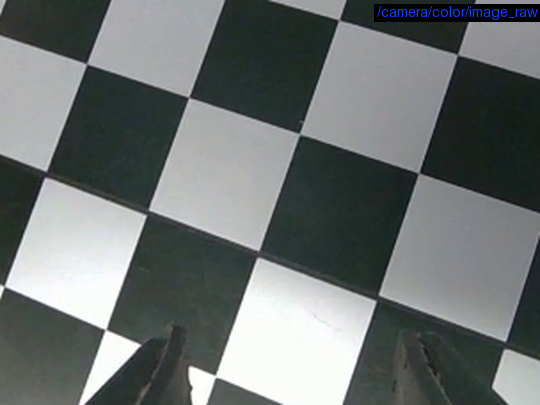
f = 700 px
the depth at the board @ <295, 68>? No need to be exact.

18 cm

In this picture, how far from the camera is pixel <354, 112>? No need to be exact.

18 cm

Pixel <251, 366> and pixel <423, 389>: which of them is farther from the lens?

pixel <251, 366>

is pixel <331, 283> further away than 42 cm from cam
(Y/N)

N

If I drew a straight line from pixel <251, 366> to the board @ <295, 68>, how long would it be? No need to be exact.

8 cm

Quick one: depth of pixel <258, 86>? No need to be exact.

18 cm

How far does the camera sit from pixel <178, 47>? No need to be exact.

18 cm

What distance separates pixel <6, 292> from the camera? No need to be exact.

19 cm

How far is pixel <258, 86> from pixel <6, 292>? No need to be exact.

9 cm

